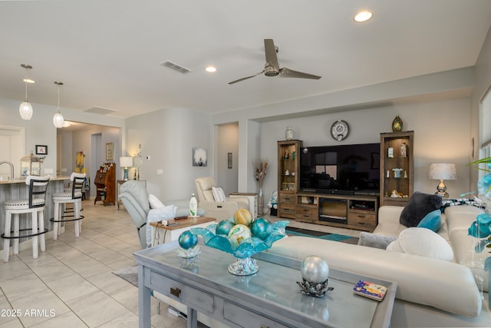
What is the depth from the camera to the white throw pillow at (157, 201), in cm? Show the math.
Edge pixels: (149, 194), (162, 207)
True span across the view: about 23.3 cm
Span in the image = sqrt((162 - 149)^2 + (207 - 194)^2) = 18 px
Focal length: about 260 px
Depth = focal length * true span / span in the image = 260 * 23.3 / 18 = 336.6 cm
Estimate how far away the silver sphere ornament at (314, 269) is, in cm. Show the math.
Edge pixels: (300, 269), (329, 269)
True span across the view: about 11.6 cm
Span in the image = 329 - 300 = 29 px
Depth = focal length * true span / span in the image = 260 * 11.6 / 29 = 104.0 cm
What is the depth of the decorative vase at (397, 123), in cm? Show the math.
Edge pixels: (397, 115), (397, 132)
True span across the view: about 30.8 cm
Span in the image = 132 - 115 = 17 px
Depth = focal length * true span / span in the image = 260 * 30.8 / 17 = 471.1 cm
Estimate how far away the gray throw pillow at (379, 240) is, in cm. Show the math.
Edge pixels: (359, 234), (395, 240)
True span across the view: about 24.0 cm
Span in the image = sqrt((395 - 359)^2 + (240 - 234)^2) = 36 px
Depth = focal length * true span / span in the image = 260 * 24.0 / 36 = 173.3 cm
